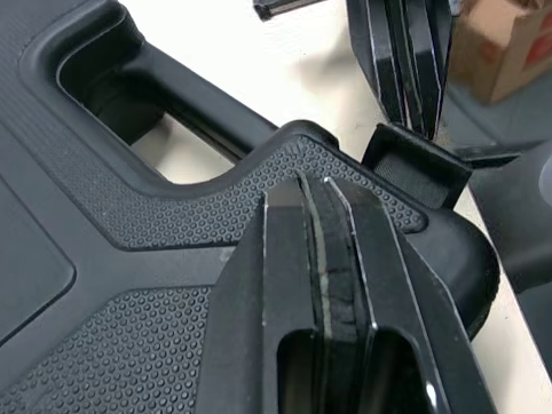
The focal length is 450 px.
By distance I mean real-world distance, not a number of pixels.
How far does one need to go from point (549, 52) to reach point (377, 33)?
934mm

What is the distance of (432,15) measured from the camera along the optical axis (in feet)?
0.550

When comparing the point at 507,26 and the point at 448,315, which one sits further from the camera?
the point at 507,26

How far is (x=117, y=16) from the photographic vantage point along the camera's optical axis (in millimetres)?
190

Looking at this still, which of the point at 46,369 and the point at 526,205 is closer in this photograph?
the point at 46,369

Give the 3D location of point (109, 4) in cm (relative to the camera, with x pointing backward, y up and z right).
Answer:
(-18.9, 8.3, -6.8)

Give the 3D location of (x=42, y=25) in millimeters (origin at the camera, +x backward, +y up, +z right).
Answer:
(-185, 73, -93)

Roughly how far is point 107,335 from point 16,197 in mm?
62

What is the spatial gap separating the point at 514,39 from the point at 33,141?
3.083ft

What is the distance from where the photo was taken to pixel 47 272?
12.5 cm

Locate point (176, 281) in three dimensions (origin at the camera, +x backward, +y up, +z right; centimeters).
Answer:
(-11.2, -1.9, -2.4)

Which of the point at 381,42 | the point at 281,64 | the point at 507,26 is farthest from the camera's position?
the point at 507,26

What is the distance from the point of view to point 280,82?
0.786 feet

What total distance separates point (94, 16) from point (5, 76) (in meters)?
0.042

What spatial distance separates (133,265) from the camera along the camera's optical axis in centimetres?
11.8

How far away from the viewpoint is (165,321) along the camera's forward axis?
10.7 cm

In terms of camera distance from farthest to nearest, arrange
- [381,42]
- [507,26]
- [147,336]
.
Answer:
[507,26] → [381,42] → [147,336]

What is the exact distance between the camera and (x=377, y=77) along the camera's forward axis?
17.6cm

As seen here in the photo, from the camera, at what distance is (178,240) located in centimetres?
12.0

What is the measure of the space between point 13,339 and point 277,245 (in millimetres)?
88

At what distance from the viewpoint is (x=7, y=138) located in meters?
0.156

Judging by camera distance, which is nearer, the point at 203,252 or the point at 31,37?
the point at 203,252
